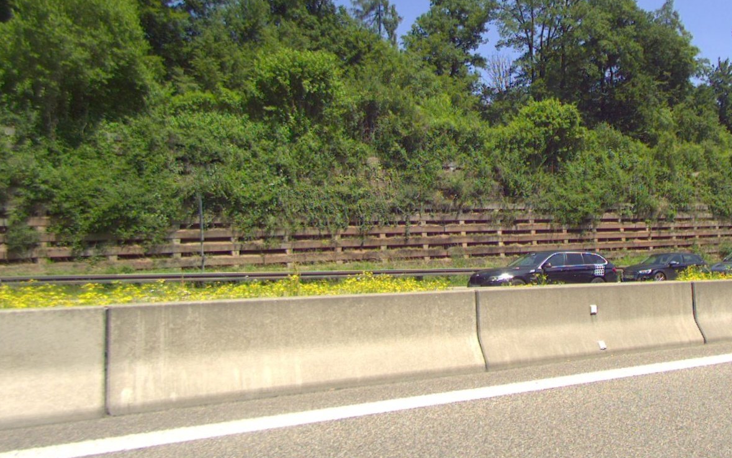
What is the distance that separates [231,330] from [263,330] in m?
0.28

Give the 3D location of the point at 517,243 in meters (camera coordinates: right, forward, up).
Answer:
(8.73, 34.32, -0.82)

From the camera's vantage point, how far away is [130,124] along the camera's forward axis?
28121 millimetres

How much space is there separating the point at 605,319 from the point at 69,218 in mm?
23956

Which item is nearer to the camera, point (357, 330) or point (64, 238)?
point (357, 330)

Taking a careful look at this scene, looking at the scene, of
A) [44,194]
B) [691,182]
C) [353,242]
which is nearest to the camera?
[44,194]

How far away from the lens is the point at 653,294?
24.9 feet

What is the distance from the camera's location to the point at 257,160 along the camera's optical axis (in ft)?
97.5

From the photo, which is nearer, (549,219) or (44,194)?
(44,194)

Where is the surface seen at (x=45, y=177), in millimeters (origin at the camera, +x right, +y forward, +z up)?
(-12332, 26014, 1934)

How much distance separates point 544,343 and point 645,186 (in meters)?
37.1

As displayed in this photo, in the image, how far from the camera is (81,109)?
28.5 metres

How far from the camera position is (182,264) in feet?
91.4

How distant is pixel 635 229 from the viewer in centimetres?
3806

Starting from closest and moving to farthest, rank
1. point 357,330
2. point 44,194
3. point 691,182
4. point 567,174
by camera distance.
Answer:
point 357,330 → point 44,194 → point 567,174 → point 691,182

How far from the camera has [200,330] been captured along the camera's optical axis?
551 cm

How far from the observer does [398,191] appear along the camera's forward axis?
32.0m

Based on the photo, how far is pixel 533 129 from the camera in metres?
35.5

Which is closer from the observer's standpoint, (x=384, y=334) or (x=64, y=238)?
(x=384, y=334)

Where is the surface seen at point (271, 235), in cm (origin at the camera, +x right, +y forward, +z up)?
(-423, 2910, -26)

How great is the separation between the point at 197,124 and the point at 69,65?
5.34m

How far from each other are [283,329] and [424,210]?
2701cm

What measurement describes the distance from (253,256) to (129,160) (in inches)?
253
